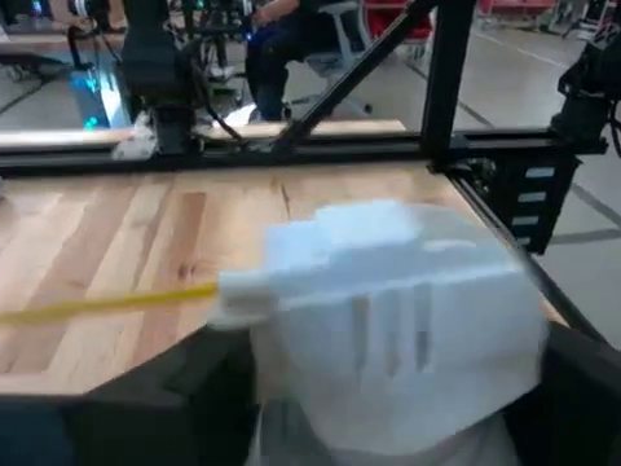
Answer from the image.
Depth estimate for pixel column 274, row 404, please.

Estimated at 8.4 cm.

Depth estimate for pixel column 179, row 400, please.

Estimated at 5.7 cm.

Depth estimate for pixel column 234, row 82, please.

Estimated at 335.1 cm.

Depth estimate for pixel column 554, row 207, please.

Estimated at 68.9 cm.

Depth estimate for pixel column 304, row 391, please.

Estimated at 7.8 cm.

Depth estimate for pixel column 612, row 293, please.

Estimated at 160.4 cm.

